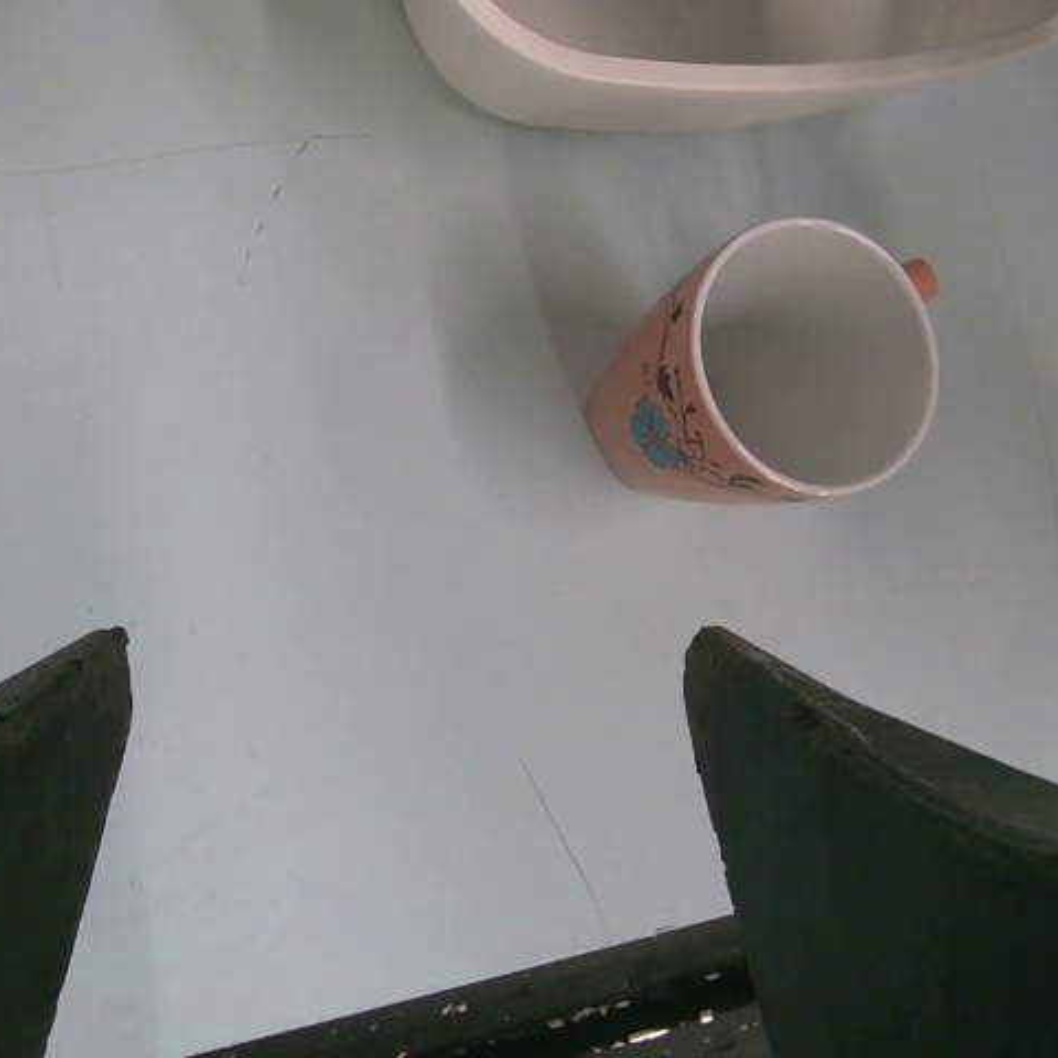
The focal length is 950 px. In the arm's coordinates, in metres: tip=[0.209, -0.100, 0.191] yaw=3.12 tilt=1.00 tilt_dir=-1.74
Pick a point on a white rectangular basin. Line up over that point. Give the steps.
White rectangular basin: at (576, 65)
Going straight down, the gripper lands at: (292, 642)
Error right in the picture ≈ 0.074 m
Error up in the picture ≈ 0.173 m
Picture right, in the arm's axes = (cos(yaw), sin(yaw)) = (cos(3.12), sin(3.12)) = (-1.000, 0.022)
Picture up, in the arm's axes = (-sin(yaw), cos(yaw)) = (-0.022, -1.000)
Move = error right * picture right + error up * picture up = 0.074 * (-1.000, 0.022) + 0.173 * (-0.022, -1.000) = (-0.078, -0.171) m
New position = tip + move = (0.209, -0.100) + (-0.078, -0.171) = (0.131, -0.271) m
Length of the move = sqrt((-0.078)^2 + (-0.171)^2) = 0.188 m
Lined up before moving (within 0.02 m)? 0.188 >= 0.02, so no
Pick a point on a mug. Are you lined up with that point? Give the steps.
Mug: at (763, 397)
Going straight down, the gripper lands at: (292, 642)
Error right in the picture ≈ 0.164 m
Error up in the picture ≈ 0.087 m
Picture right, in the arm's axes = (cos(yaw), sin(yaw)) = (cos(3.12), sin(3.12)) = (-1.000, 0.022)
Picture up, in the arm's axes = (-sin(yaw), cos(yaw)) = (-0.022, -1.000)
Move = error right * picture right + error up * picture up = 0.164 * (-1.000, 0.022) + 0.087 * (-0.022, -1.000) = (-0.166, -0.083) m
New position = tip + move = (0.209, -0.100) + (-0.166, -0.083) = (0.043, -0.183) m
Length of the move = sqrt((-0.166)^2 + (-0.083)^2) = 0.186 m
Lined up (within 0.02 m)? 0.186 >= 0.02, so no
